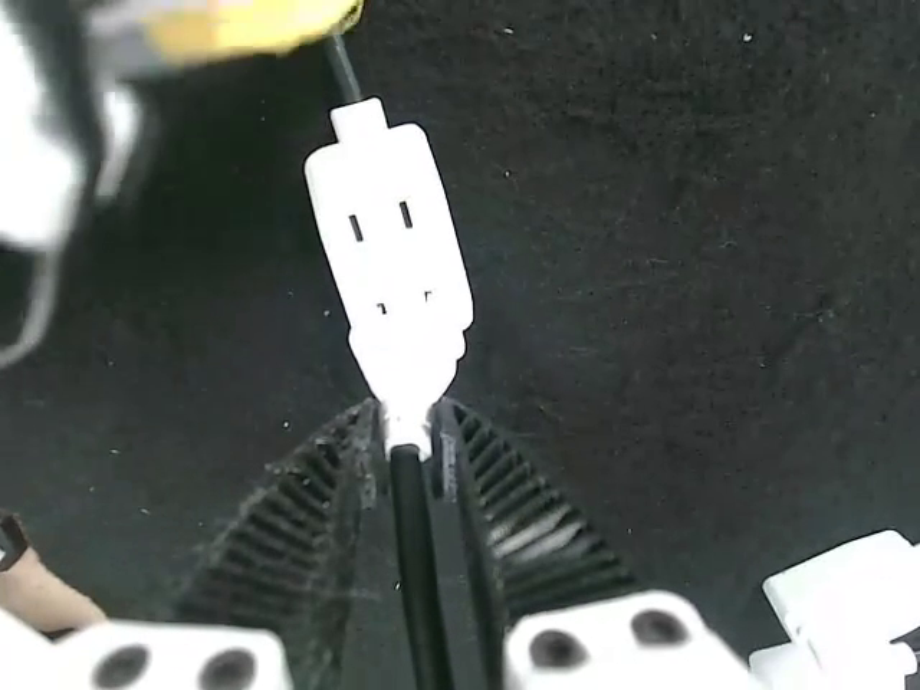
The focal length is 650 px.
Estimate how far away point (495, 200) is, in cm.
17.0
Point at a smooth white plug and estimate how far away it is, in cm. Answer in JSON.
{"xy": [381, 212], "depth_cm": 14.3}
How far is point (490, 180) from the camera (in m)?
0.168
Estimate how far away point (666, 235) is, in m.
0.178
